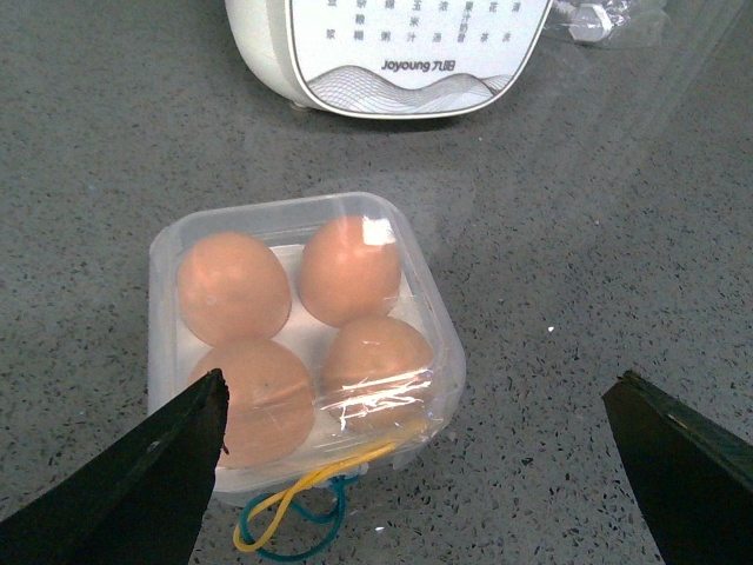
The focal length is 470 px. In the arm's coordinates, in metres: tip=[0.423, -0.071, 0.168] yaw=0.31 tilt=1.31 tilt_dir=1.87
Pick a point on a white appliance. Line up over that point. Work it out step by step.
White appliance: at (398, 59)
Going straight down, the gripper lands at: (384, 536)
Offset right in the image ≈ 0.003 m
Offset up in the image ≈ 0.226 m
Image right, in the arm's axes = (cos(yaw), sin(yaw)) = (cos(0.31), sin(0.31)) = (0.952, 0.305)
Image up, in the arm's axes = (-sin(yaw), cos(yaw)) = (-0.305, 0.952)
Move = offset right × image right + offset up × image up = 0.003 × (0.952, 0.305) + 0.226 × (-0.305, 0.952) = (-0.066, 0.216) m
Target = tip + move = (0.423, -0.071) + (-0.066, 0.216) = (0.357, 0.145) m
Length of the move = √((-0.066)² + 0.216²) = 0.226 m
Already lined up (within 0.02 m)? 0.226 ≥ 0.02, so no
